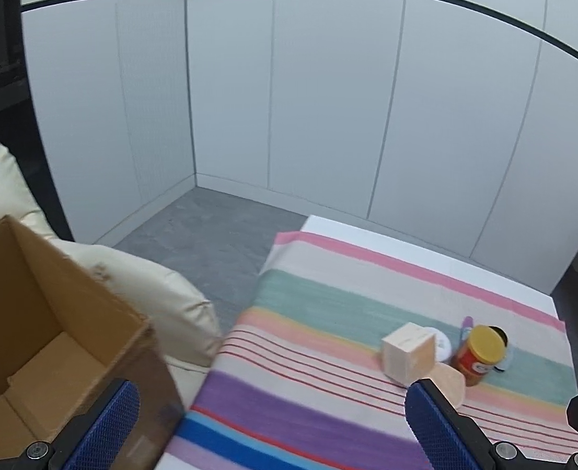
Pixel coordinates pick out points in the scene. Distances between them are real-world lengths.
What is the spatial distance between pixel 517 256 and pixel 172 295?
4.260 feet

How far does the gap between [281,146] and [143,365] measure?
4.083 ft

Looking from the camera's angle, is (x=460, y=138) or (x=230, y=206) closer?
(x=460, y=138)

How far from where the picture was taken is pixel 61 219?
0.953 m

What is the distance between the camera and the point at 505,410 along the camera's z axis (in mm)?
307

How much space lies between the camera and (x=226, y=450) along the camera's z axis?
0.264m

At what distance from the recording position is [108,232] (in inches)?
46.96

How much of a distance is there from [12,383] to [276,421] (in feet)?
1.263

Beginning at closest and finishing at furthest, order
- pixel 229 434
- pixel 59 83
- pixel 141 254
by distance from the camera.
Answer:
1. pixel 229 434
2. pixel 59 83
3. pixel 141 254

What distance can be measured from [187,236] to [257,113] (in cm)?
60.6

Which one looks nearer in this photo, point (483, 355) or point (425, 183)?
point (483, 355)

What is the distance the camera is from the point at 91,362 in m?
0.363

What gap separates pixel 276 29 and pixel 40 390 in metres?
1.293

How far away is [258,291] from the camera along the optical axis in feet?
1.494

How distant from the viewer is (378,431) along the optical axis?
11.53 inches

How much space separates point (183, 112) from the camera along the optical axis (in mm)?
1393

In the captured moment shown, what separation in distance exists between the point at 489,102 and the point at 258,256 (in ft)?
3.415

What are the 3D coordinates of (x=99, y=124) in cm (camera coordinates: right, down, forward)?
(-68.3, -43.9, 99.3)

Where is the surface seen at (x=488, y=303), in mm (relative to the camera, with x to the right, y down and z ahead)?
(347, 102, 468)

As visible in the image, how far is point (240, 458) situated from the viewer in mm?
259

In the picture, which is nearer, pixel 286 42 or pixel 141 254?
pixel 286 42

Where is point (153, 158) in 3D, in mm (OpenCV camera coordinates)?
(-593, -360, 1318)

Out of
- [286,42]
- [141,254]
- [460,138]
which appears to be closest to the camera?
[460,138]
